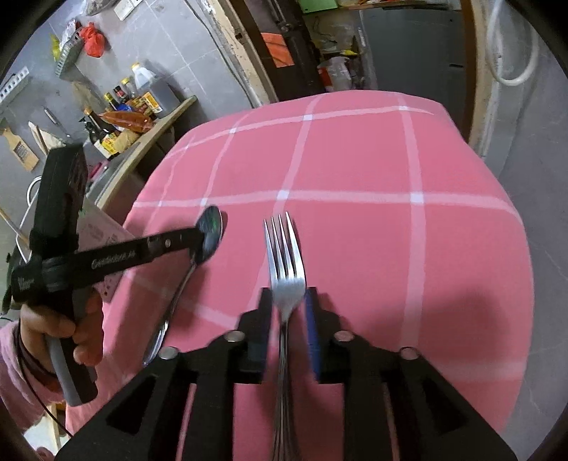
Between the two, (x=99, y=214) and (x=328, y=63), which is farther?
(x=328, y=63)

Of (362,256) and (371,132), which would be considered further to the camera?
(371,132)

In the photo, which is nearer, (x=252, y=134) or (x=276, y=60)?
(x=252, y=134)

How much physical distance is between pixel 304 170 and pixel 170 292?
0.163 metres

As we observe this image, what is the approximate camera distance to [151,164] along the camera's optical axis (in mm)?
688

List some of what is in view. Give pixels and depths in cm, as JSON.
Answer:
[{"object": "spoon", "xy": [211, 231], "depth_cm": 18.6}, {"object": "steel fork", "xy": [285, 277], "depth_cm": 13.9}]

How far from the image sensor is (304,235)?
0.150m

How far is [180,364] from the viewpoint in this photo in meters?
0.063

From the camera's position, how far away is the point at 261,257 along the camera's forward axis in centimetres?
15.9

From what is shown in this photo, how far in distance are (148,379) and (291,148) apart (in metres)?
0.204

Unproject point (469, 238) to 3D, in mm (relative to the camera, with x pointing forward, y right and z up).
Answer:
(96, 111, 1)

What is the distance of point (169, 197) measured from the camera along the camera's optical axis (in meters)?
0.265

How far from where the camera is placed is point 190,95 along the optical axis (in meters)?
0.600

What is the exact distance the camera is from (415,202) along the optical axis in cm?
12.3

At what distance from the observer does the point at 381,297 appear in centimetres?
10.6

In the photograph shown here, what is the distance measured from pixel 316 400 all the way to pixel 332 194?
13.5cm

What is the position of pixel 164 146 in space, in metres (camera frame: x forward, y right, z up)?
(0.691, -0.464, 0.357)

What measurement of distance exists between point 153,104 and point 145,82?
0.301ft
